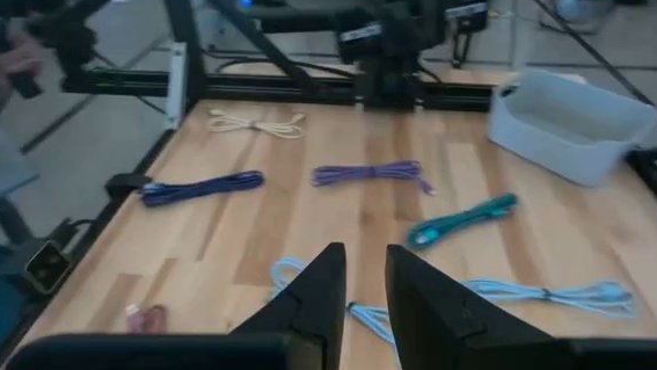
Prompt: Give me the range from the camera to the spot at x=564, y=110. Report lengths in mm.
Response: I'd say 624 millimetres.

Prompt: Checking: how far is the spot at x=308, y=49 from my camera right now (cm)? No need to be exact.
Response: 96 centimetres from the camera.

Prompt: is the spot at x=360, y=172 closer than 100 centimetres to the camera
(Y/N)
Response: Y.

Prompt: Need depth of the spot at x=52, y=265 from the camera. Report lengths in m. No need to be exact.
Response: Estimated at 0.39 metres.

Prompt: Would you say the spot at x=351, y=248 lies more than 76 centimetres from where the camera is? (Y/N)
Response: N.

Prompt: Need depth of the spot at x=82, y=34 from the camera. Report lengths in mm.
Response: It's about 715 millimetres away.

